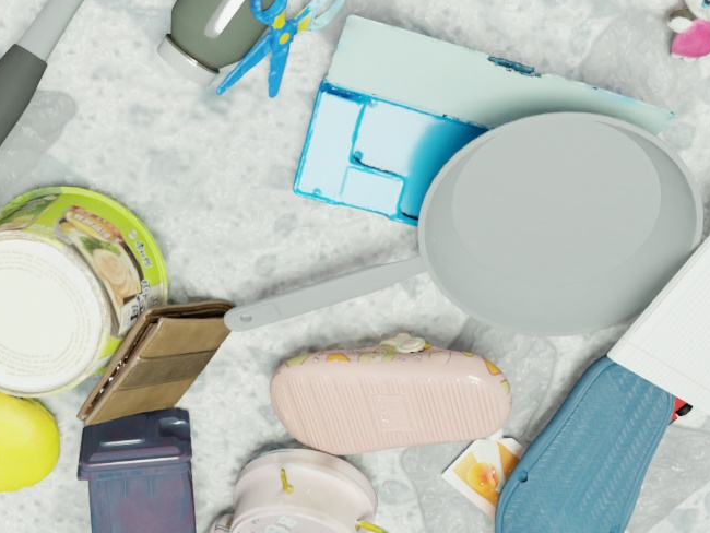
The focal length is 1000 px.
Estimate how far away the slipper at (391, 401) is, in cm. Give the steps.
Edges: (272, 407), (508, 381)
Real size across the line of sight ≈ 18.5 cm
Apparent size = √((508 − 272)² + (407 − 381)²) = 237 px
Depth = focal length × real size ÷ apparent size = 1000 × 18.5 ÷ 237 = 78.1 cm
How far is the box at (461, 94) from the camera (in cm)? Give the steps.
Edges: (339, 36), (663, 131)
Real size across the line of sight ≈ 25.0 cm
Apparent size = √((663 − 339)² + (131 − 36)²) = 338 px
Depth = focal length × real size ÷ apparent size = 1000 × 25.0 ÷ 338 = 74.0 cm
